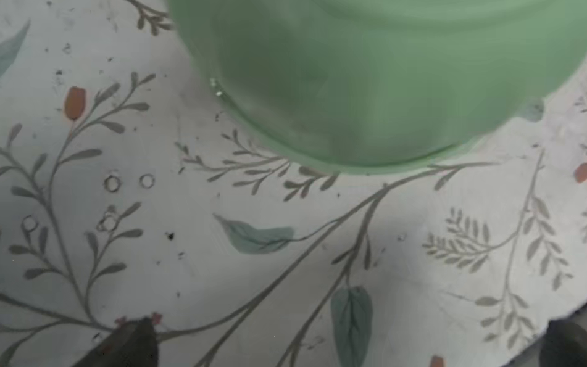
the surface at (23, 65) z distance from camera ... 6 in
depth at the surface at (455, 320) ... 6 in
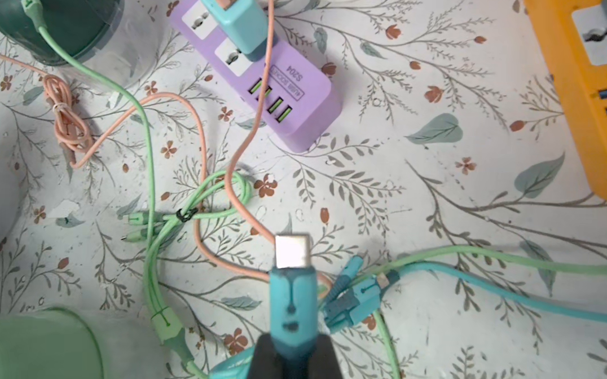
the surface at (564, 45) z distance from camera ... 8 in
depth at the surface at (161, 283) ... 11 in
